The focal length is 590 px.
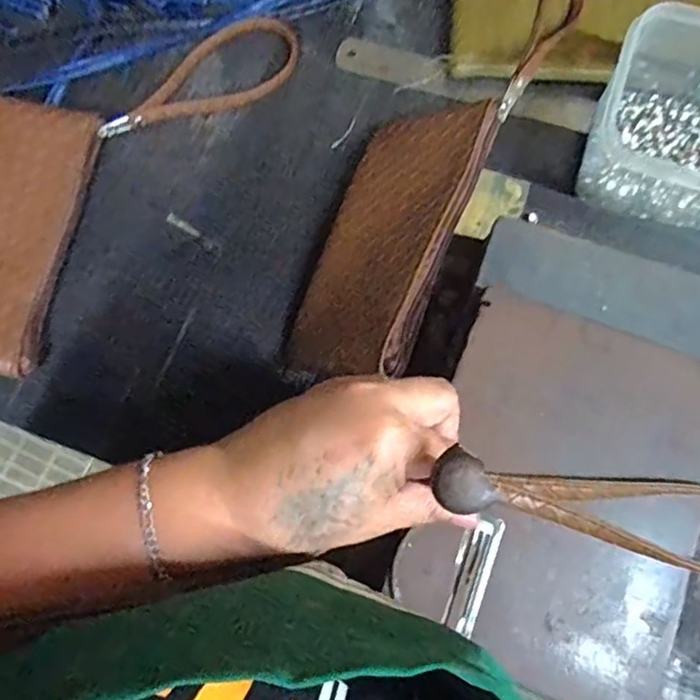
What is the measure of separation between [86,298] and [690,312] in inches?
15.61

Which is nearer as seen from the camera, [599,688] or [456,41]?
[599,688]

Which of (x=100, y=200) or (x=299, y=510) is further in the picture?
(x=100, y=200)

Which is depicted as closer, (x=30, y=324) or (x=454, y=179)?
(x=454, y=179)

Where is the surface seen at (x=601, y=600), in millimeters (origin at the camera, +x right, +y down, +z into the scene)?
(117, 117, 273)

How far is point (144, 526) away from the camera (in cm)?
21.9

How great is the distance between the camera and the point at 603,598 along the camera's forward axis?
0.27 metres

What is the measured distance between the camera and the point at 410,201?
0.39 m

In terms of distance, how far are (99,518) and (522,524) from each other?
7.32 inches

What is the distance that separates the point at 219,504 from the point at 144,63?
1.319 feet

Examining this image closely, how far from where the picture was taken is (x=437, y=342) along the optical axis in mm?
355

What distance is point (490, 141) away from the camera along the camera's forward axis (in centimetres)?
38.6

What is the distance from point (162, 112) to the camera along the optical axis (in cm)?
47.4

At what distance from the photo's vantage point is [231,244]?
0.45 meters

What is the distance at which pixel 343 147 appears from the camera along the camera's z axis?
465 mm

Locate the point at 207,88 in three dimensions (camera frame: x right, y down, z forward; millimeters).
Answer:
(-114, -210, 481)

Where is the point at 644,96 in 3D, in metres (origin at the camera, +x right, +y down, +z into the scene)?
(0.230, -0.198, 0.459)

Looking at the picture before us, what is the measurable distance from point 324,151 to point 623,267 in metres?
0.25

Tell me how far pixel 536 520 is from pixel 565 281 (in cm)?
13.2

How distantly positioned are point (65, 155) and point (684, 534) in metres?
0.47

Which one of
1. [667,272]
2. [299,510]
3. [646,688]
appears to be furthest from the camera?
[667,272]

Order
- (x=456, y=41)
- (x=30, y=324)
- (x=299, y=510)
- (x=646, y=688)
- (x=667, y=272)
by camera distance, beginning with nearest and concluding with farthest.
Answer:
(x=299, y=510) < (x=646, y=688) < (x=667, y=272) < (x=30, y=324) < (x=456, y=41)

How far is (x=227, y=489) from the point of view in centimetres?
22.6
